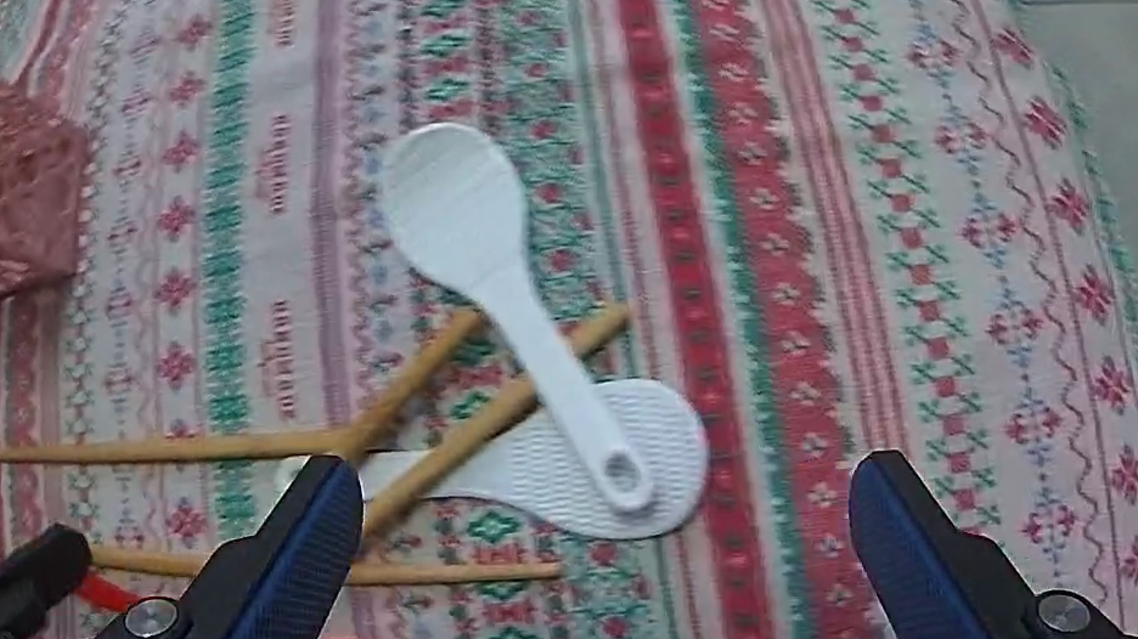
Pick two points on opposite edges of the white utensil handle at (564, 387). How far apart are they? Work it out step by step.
Real span ≈ 8.2 cm
Endpoints: (494, 274), (642, 510)
Span in the image = sqrt((642 - 494)^2 + (510 - 274)^2) = 279 px
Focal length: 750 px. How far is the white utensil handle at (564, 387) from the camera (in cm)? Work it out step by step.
Distance from the camera = focal length * real span / span in the image = 750 * 8.2 / 279 = 22.0 cm
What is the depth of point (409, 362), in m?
0.227
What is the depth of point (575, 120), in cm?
23.8
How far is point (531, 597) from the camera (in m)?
0.204
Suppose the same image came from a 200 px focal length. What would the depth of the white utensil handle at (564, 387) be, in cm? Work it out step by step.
Distance from the camera = focal length * real span / span in the image = 200 * 8.2 / 279 = 5.9 cm
